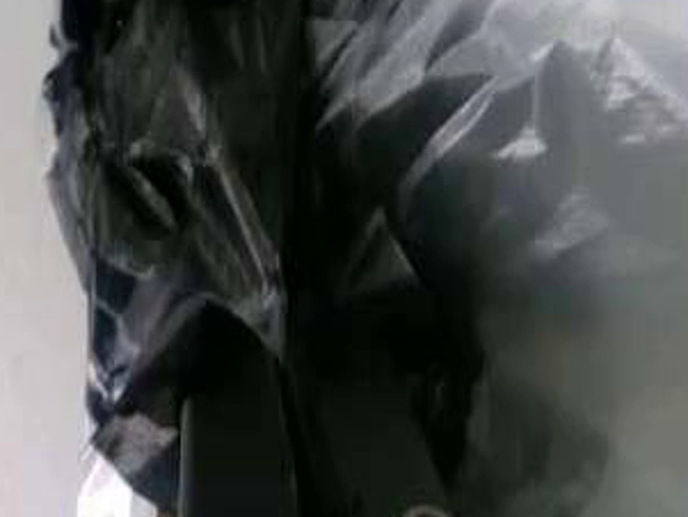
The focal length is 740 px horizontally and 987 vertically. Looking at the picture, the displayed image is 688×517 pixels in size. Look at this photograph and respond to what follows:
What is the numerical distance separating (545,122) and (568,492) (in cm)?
4.7

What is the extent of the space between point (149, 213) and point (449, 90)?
5.0cm

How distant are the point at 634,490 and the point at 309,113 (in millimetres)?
69

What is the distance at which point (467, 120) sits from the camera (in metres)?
0.12

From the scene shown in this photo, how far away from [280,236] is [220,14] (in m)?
0.03

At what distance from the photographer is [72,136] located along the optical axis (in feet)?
0.44

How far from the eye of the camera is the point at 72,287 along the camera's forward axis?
0.660 feet

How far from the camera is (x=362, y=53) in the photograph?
0.12 m

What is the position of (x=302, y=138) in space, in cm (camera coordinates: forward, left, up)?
(12.4, 0.7, 1.4)

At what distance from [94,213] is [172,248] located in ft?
0.05

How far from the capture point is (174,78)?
12.2 centimetres

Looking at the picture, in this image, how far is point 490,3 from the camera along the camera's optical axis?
0.12 meters

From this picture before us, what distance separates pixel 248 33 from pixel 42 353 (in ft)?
0.42

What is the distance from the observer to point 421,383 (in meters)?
0.13

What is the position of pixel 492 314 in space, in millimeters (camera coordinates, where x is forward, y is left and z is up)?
(129, -24, -7)

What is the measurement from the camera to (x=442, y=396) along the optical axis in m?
0.13

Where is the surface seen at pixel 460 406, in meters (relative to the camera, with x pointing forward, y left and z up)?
(0.135, -0.020, -0.020)

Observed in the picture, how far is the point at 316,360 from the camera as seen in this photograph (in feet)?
0.40
